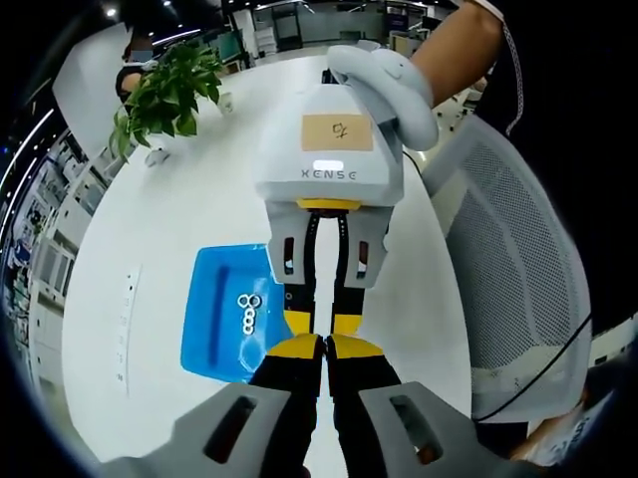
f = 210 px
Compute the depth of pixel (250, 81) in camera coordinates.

866 mm

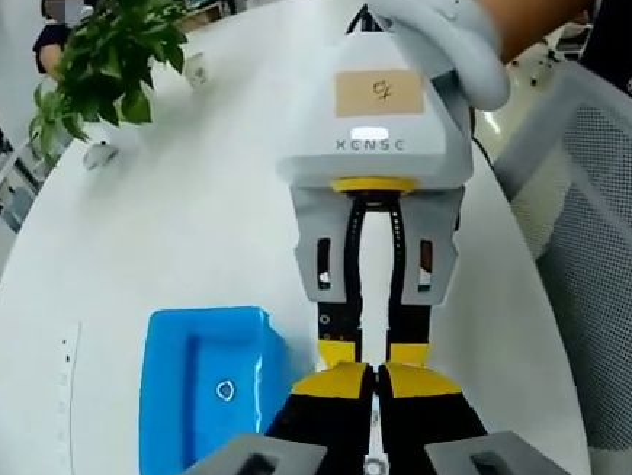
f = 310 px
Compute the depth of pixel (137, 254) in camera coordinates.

376 mm

